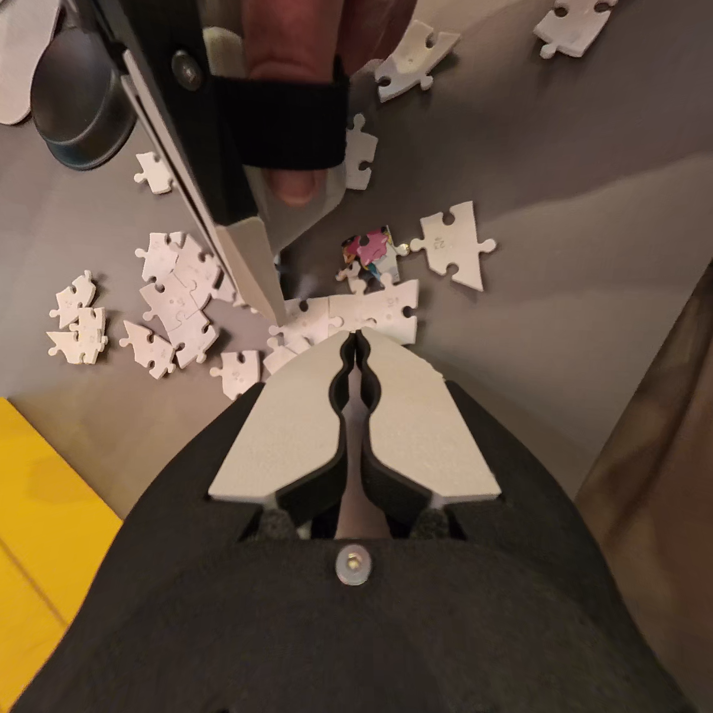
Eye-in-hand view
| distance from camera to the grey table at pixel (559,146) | 125 millimetres |
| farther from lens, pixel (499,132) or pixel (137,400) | pixel (137,400) |
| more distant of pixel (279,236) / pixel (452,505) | pixel (279,236) |
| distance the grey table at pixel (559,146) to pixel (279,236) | 123 millimetres |
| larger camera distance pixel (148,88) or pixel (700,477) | pixel (700,477) |
